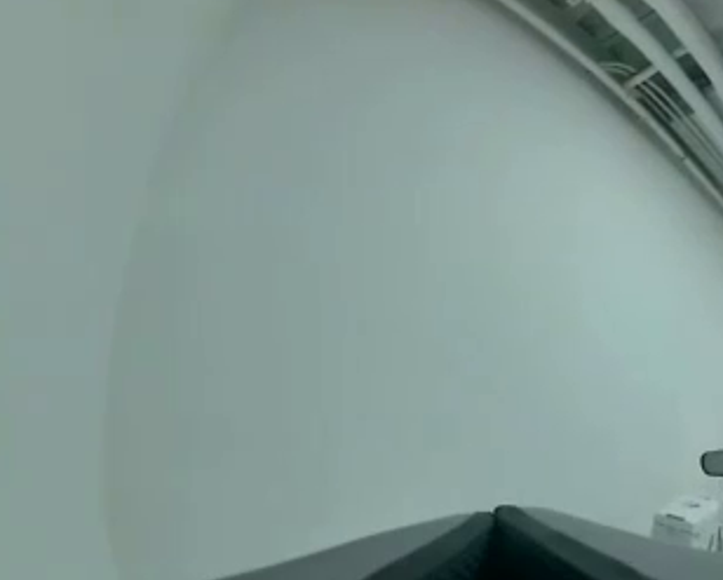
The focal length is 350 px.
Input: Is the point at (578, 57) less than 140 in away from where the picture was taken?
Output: Yep.
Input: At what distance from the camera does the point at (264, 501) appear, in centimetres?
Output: That's 97.3 cm.
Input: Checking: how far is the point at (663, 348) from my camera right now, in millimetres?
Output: Approximately 1610 mm.
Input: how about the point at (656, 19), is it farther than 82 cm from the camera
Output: Yep.
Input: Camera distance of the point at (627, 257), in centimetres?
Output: About 160.0 cm from the camera.
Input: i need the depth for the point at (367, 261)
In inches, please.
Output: Close to 46.9 in.
